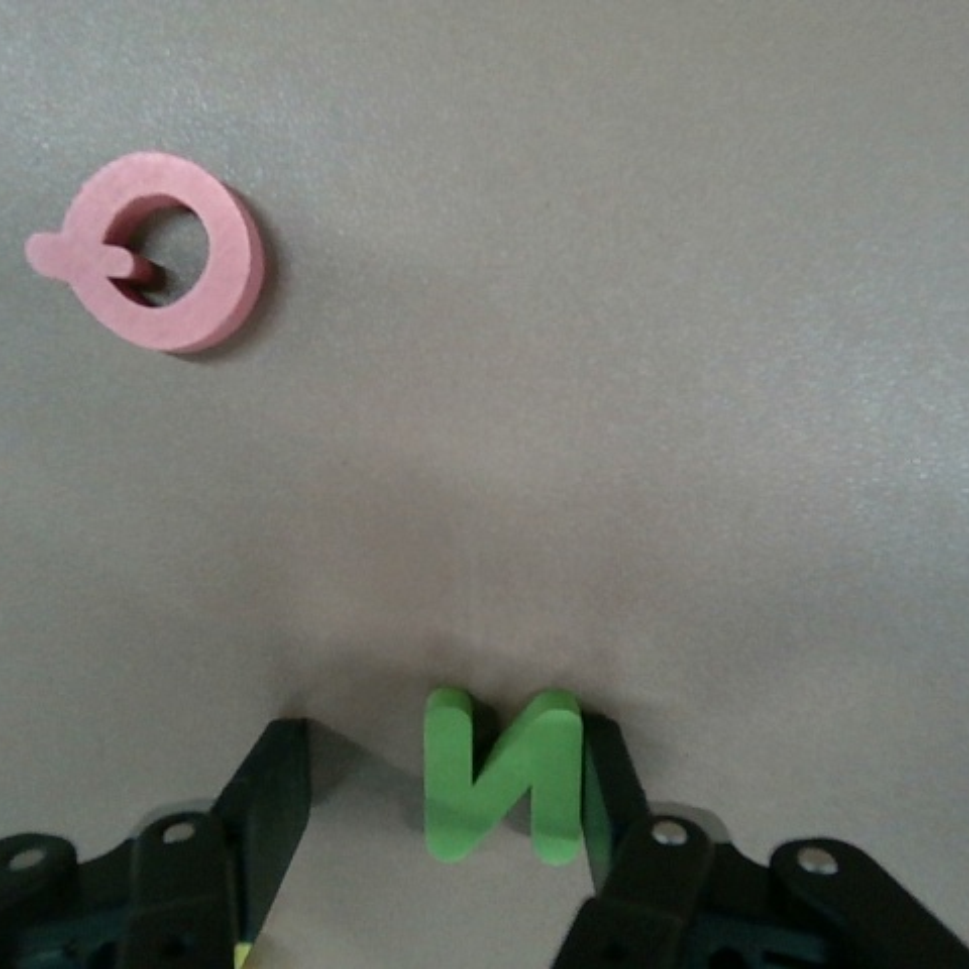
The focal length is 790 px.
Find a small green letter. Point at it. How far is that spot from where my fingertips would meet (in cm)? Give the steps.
Where the fingertips would meet: pixel (441, 788), depth ≈ 16.4 cm
Small green letter: pixel (535, 758), depth ≈ 14.0 cm
Forward = object depth - fingertip depth = 14.0 - 16.4 = -2.4 cm
Right of the fingertips ≈ 1.8 cm
Down from the fingertips ≈ -1.5 cm
Distance = sqrt(forward^2 + right^2 + down^2) = sqrt((-2.4)^2 + 1.8^2 + (-1.5)^2) = 3.4 cm
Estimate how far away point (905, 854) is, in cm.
15.2
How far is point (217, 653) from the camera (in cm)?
15.0
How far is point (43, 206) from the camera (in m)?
0.138
